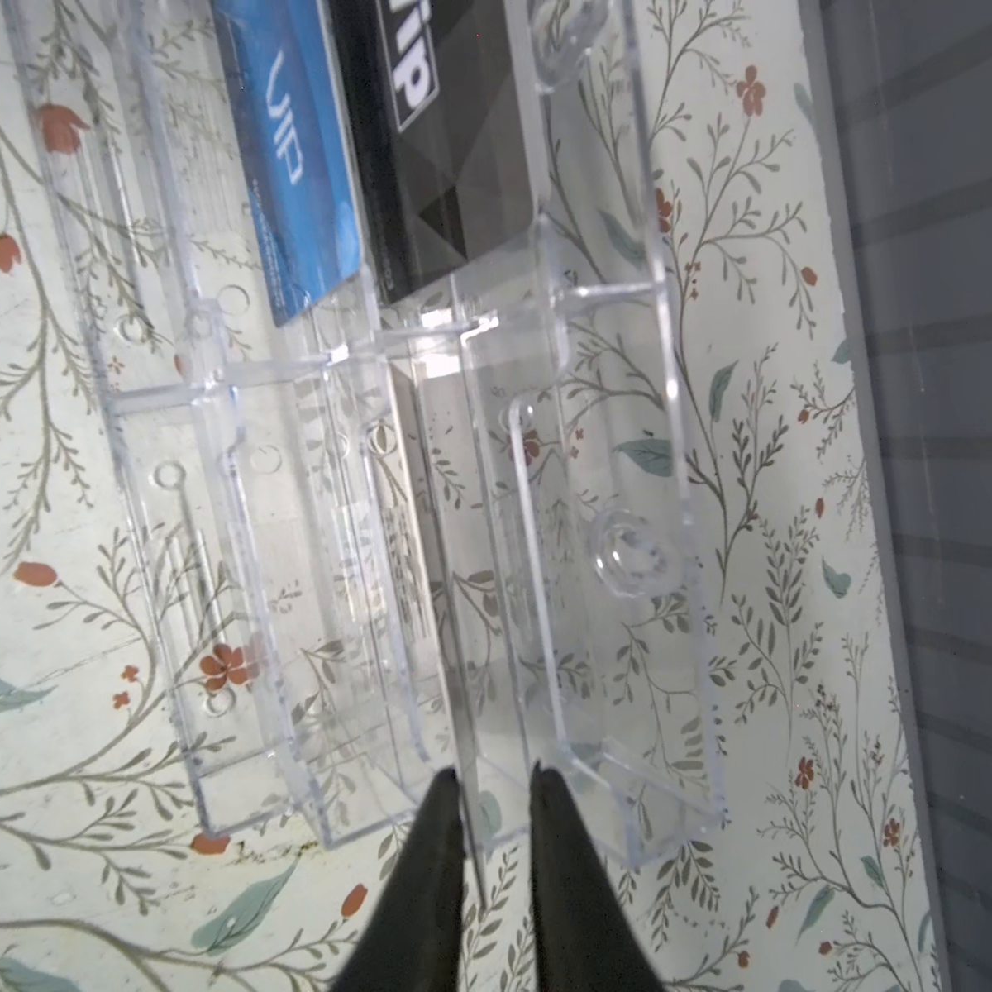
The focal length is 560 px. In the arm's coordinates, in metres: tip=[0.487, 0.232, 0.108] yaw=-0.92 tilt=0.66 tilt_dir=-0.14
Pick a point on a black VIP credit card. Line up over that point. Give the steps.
Black VIP credit card: pixel (422, 53)
Going straight down, the gripper lands at: (368, 651)
Offset right in the image ≈ -0.013 m, ignoring height (the point only appears right of the landing spot because of the viewpoint)
Offset up in the image ≈ 0.119 m
Image right, in the arm's axes = (cos(yaw), sin(yaw)) = (cos(-0.92), sin(-0.92)) = (0.606, -0.796)
Image up, in the arm's axes = (-sin(yaw), cos(yaw)) = (0.796, 0.606)
Move = offset right · image right + offset up · image up = -0.013 · (0.606, -0.796) + 0.119 · (0.796, 0.606) = (0.087, 0.082) m
Target = tip + move = (0.487, 0.232) + (0.087, 0.082) = (0.574, 0.314) m
Distance to move = √(0.087² + 0.082²) = 0.120 m
Lined up before moving (within 0.02 m)? 0.120 ≥ 0.02, so no
